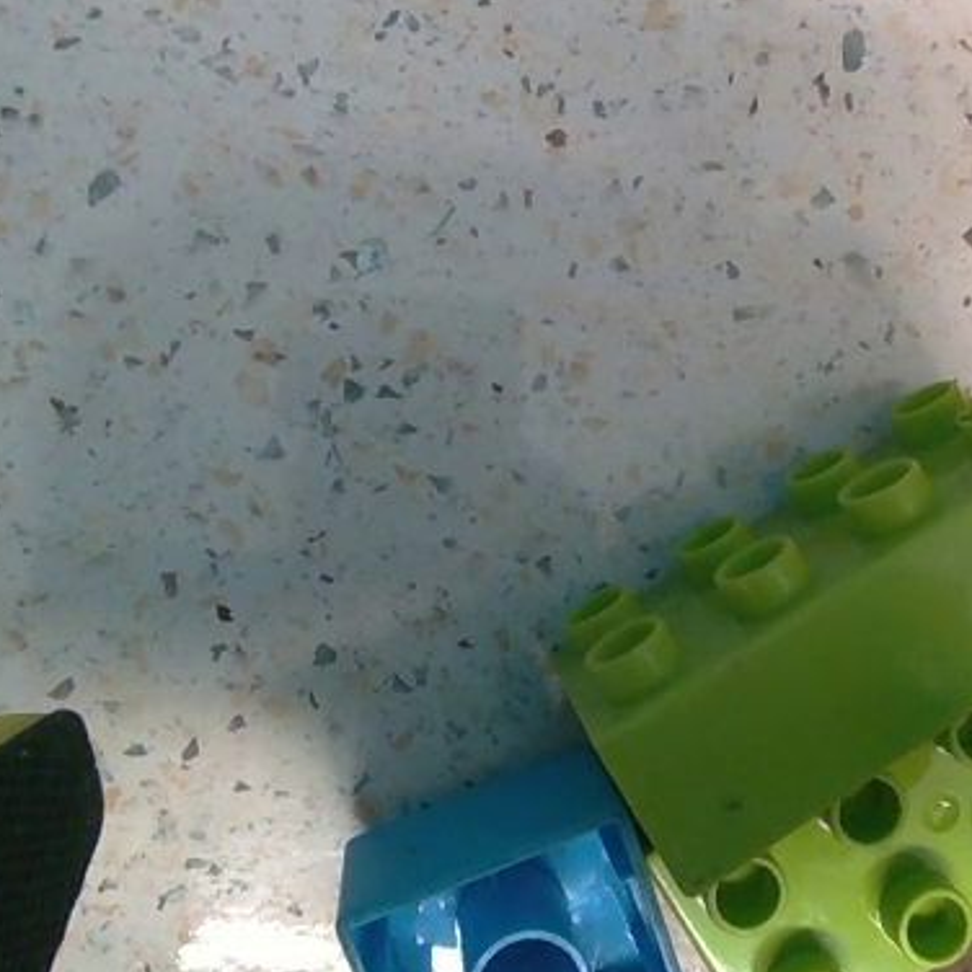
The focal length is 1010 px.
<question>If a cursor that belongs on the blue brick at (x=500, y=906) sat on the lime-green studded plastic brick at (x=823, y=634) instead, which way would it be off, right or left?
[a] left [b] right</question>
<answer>b</answer>
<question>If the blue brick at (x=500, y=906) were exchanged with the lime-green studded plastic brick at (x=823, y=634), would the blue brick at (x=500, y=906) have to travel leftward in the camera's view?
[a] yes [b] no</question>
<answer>b</answer>
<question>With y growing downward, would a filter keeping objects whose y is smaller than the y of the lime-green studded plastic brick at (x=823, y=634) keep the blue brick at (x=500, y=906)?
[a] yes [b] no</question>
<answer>b</answer>
